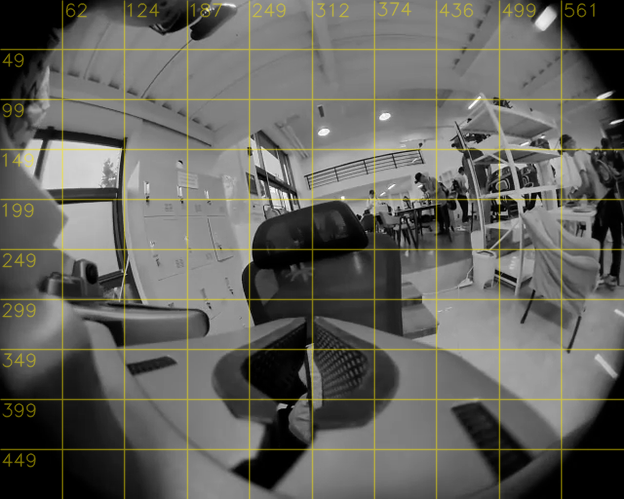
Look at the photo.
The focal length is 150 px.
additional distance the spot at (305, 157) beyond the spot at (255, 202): 6.6 ft
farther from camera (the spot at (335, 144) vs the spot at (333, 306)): the spot at (335, 144)
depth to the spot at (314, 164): 15.8 ft
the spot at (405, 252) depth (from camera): 7.8 ft
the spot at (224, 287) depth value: 4.3 ft
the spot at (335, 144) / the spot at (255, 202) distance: 12.1 ft
